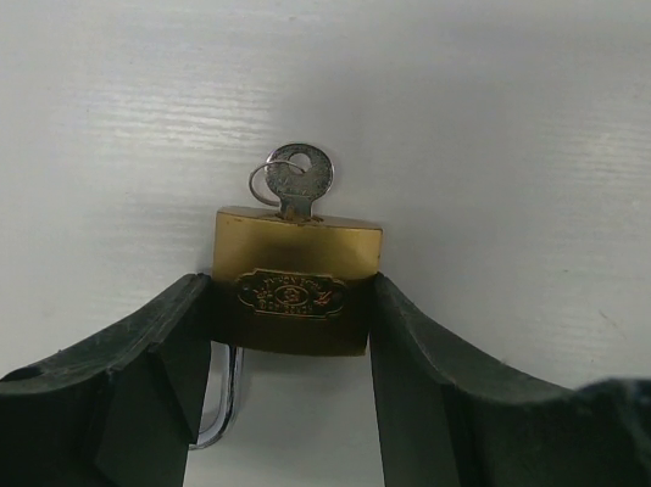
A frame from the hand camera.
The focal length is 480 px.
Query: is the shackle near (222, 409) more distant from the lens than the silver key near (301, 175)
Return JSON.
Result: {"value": true}
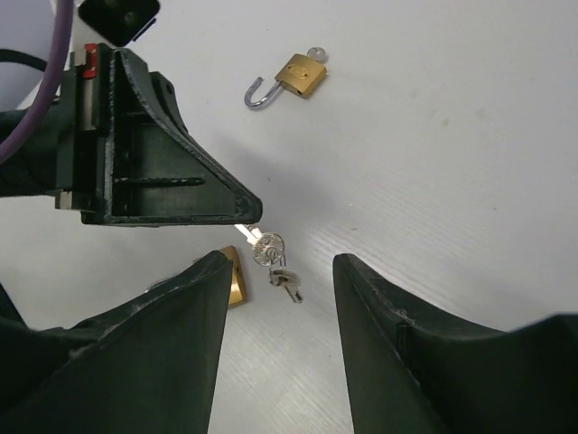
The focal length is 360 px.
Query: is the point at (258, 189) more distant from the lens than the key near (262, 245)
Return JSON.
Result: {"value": true}
